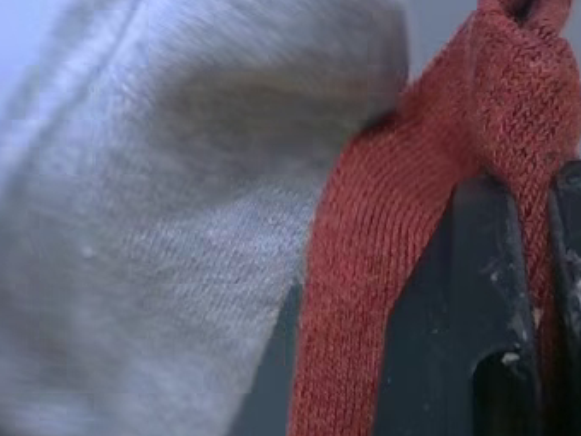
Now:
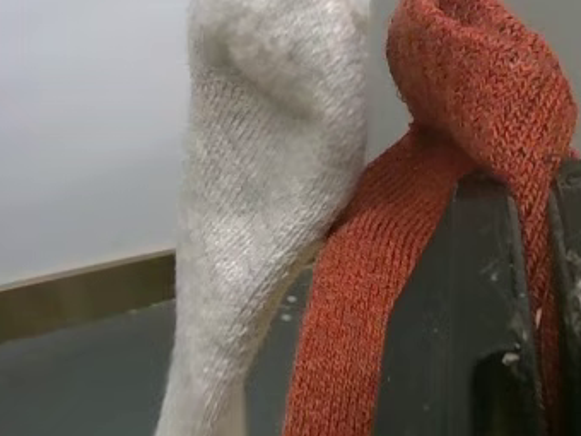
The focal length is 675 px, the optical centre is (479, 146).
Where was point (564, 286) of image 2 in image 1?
on the gripper
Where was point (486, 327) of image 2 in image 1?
on the gripper
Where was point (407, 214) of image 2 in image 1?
on the gripper
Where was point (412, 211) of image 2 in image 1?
on the gripper
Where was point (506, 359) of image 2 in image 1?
on the gripper
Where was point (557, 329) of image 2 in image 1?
on the gripper
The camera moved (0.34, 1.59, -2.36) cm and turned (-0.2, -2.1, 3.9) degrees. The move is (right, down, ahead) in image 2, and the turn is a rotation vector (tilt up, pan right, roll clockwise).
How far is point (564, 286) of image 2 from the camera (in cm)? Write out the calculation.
Same point in image 1: it moves with the camera, so can't triangulate
Estimated depth ≈ 6.9 cm
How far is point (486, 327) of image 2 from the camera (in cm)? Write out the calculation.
Same point in image 1: it moves with the camera, so can't triangulate
Estimated depth ≈ 6.4 cm
